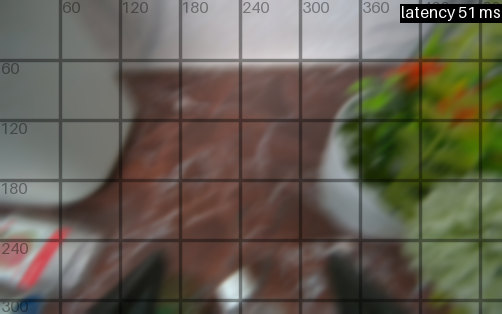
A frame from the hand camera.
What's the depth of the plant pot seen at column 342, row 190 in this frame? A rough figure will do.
Approx. 151mm.
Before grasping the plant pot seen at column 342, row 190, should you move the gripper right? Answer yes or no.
Yes.
